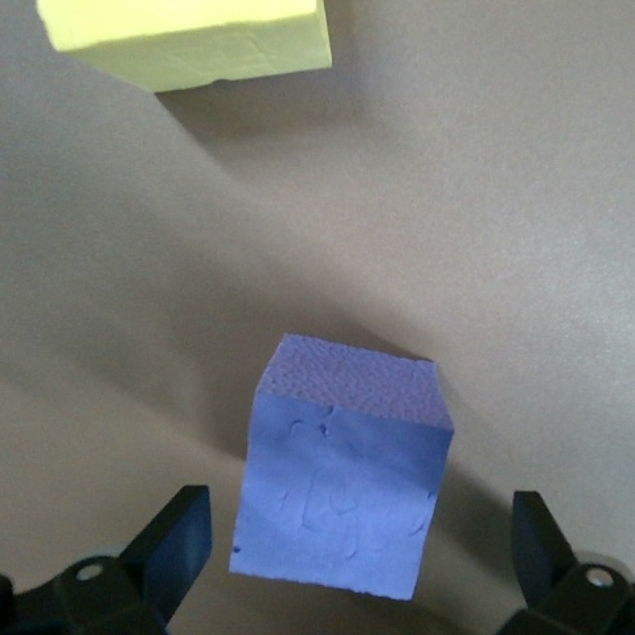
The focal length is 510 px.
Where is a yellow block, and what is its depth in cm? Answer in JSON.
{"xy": [159, 45], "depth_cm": 12.6}
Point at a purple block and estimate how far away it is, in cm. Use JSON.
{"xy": [351, 433], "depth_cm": 14.7}
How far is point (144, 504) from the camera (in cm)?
21.6
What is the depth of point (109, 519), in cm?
21.8
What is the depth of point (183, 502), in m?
0.137
